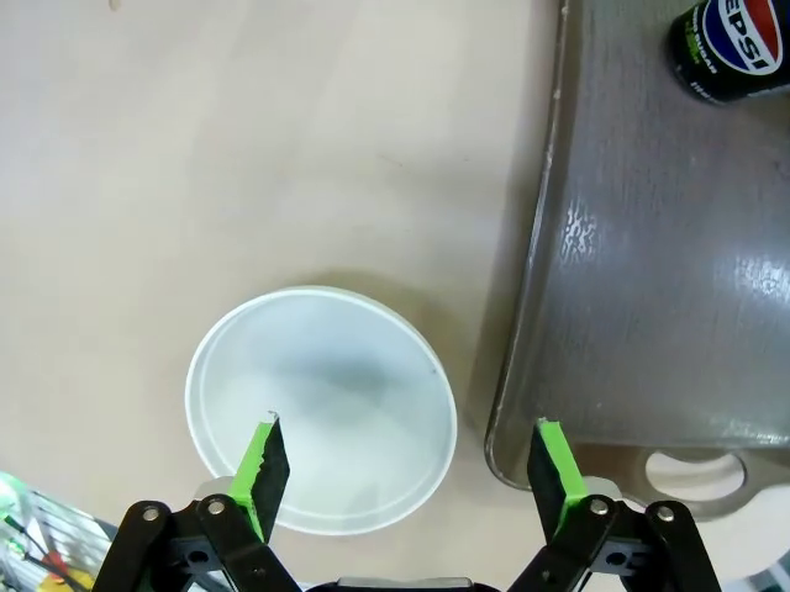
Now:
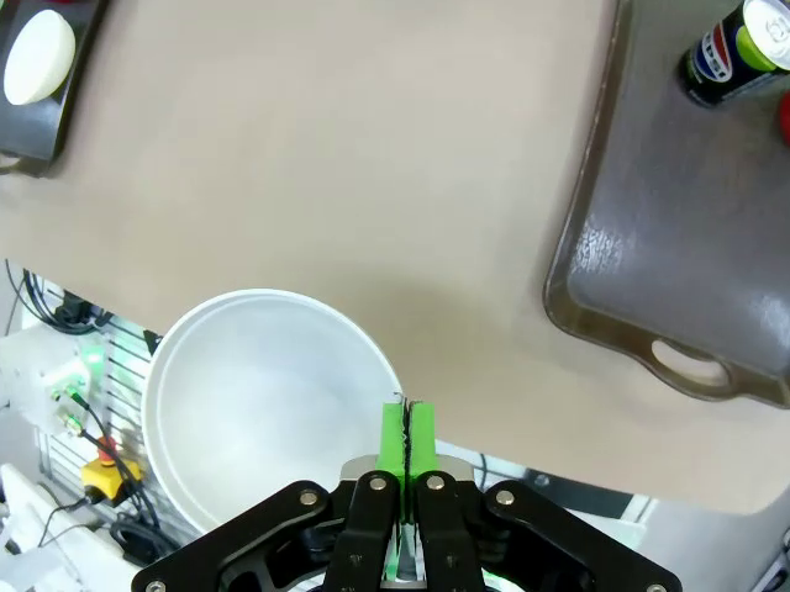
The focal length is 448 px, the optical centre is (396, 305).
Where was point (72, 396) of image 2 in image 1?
[5, 520]
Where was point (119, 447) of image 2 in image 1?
[67, 558]
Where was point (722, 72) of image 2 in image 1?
[762, 60]
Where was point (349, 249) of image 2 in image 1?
hidden
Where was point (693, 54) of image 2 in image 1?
[698, 25]
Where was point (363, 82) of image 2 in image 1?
[166, 151]
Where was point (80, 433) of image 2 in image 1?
[24, 556]
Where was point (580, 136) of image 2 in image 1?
[521, 182]
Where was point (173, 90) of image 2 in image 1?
out of view
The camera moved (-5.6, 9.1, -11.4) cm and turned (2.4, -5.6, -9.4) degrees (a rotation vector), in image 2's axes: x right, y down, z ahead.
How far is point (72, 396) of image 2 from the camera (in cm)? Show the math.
Match in image 1: (5, 520)
Lens distortion: too large to triangulate
Depth by eye ≈ 55.5 cm
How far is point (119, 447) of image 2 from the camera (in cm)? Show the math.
Match in image 1: (67, 558)
Lens distortion: too large to triangulate
Depth by eye ≈ 62.1 cm
